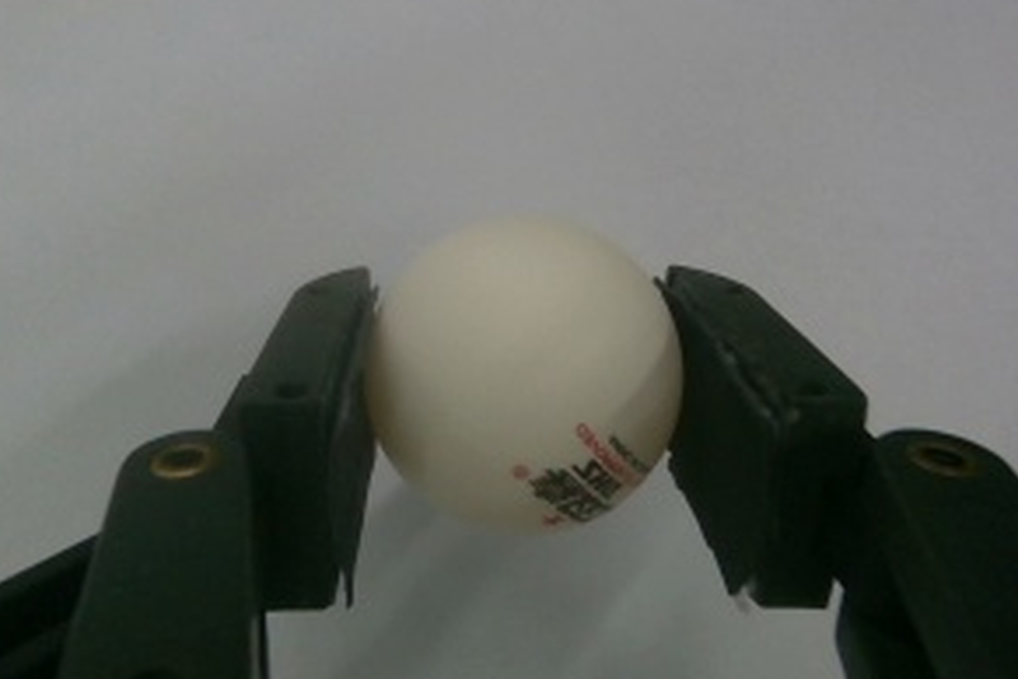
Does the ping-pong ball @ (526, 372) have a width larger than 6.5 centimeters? No
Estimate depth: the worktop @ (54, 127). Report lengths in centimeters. 17.4 centimeters
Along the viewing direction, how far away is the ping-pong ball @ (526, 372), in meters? 0.069 meters
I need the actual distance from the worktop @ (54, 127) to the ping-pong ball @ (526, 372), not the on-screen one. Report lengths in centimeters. 15.0 centimeters
